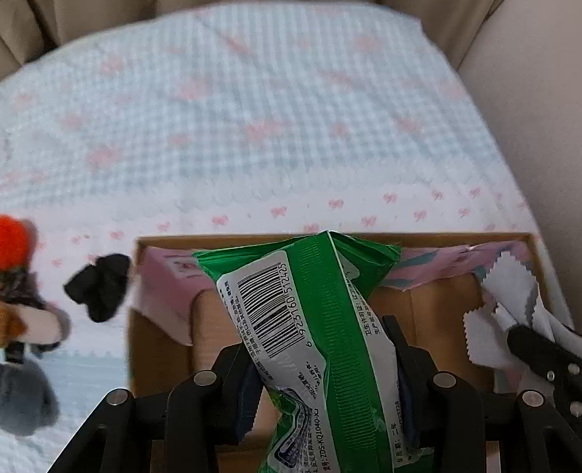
Q: How far away does the spot at pixel (106, 238) sit from the point where this was shot?
A: 27.2 centimeters
Q: For this image, determine the depth of the spot at pixel (188, 243).
A: 18.1 centimeters
Q: I'm trying to figure out if the open cardboard box at pixel (162, 353) or the spot at pixel (315, 349) is closer to the camera. Which? Not visible? Then just say 'null'.
A: the spot at pixel (315, 349)
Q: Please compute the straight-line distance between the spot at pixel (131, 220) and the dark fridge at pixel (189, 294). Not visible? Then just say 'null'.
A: null
